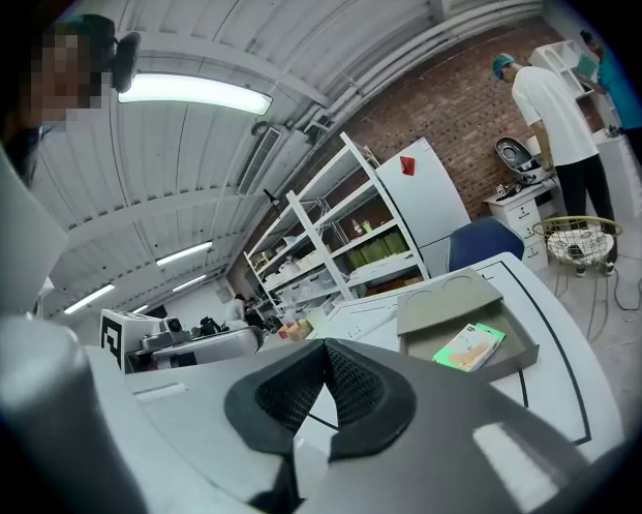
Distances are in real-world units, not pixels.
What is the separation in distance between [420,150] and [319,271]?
1.816 m

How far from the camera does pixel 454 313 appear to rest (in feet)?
0.813

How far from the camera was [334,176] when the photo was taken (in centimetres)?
192.4

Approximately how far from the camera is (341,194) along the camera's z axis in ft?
7.510

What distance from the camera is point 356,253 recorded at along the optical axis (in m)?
2.048

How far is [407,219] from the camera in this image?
4.404ft

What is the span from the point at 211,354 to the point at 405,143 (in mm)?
2382

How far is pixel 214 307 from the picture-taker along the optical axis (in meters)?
4.869

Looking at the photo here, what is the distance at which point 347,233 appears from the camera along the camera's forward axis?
241.4 centimetres

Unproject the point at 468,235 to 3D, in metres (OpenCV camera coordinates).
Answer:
(0.842, -0.131, 0.686)

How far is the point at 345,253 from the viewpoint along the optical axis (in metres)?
2.465

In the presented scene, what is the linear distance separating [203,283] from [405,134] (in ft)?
22.573

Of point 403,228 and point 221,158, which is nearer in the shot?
point 403,228

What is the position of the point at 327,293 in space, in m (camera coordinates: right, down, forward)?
(0.089, 0.529, 2.240)

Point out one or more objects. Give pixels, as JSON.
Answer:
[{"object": "bandage box", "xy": [470, 344]}, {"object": "open box", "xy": [517, 356]}]

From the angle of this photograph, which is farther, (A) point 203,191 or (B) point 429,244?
(A) point 203,191

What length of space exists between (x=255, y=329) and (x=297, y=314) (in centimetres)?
281.2

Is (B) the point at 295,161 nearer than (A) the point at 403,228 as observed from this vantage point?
No
